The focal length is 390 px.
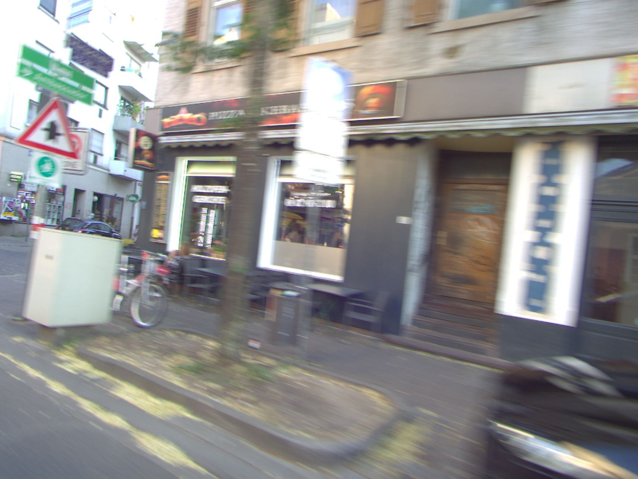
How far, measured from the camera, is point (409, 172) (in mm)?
6636

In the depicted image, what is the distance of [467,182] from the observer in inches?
286

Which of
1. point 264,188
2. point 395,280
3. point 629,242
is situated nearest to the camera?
point 395,280

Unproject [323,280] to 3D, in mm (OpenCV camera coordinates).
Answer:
(93, 747, 7502)

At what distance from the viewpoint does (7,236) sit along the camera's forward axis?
738 inches

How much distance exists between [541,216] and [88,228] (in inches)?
794

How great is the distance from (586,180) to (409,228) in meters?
2.47

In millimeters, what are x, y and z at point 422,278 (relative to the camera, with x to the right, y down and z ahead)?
(1894, 690, 7242)

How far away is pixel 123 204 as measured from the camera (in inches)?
1091

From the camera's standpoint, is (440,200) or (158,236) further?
(158,236)

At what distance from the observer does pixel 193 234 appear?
9574 mm

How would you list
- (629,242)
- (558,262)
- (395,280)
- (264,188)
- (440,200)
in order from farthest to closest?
1. (629,242)
2. (264,188)
3. (440,200)
4. (395,280)
5. (558,262)

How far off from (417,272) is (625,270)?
19.0 feet

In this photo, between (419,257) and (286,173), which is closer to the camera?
(419,257)

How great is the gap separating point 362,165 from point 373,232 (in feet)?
3.80

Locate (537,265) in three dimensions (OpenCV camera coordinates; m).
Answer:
(3.12, 0.35, 5.72)

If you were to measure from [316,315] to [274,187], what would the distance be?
2718mm

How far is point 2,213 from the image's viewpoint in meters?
18.1

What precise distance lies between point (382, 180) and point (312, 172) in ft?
8.07

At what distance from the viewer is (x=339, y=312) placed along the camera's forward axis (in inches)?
277

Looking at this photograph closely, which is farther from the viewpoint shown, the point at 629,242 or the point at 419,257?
the point at 629,242

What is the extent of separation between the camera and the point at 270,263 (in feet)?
26.9

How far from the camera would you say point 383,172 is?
6810mm
